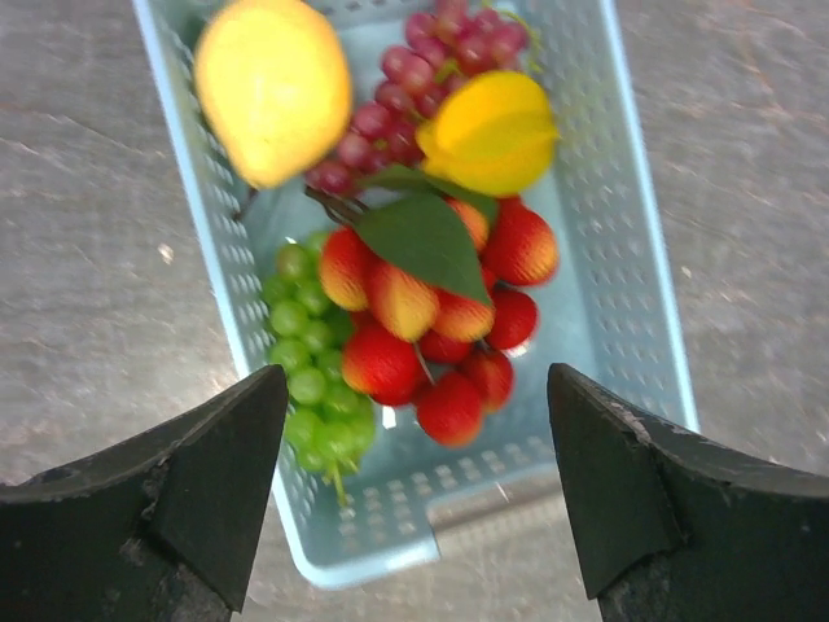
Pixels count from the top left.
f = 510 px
With the camera turning leftward, would whatever is at the centre of the current view leave the shot earlier or later than the light blue basket at <609, 305>?
1) later
2) earlier
1
Drag the light blue basket at <609, 305> horizontally toward the nearest side edge of the frame. Which of its sides is at the back, right or left?
1) left
2) right
1
